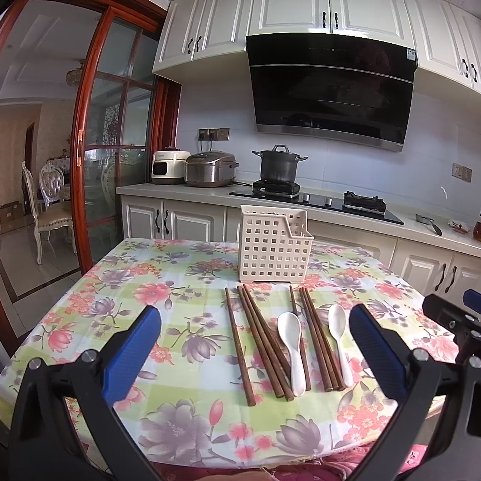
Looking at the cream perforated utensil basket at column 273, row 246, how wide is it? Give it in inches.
It measures about 5.7 inches.
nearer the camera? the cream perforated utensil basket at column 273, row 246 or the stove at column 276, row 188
The cream perforated utensil basket is in front.
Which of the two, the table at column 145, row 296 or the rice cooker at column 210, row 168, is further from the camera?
The rice cooker, I'd say.
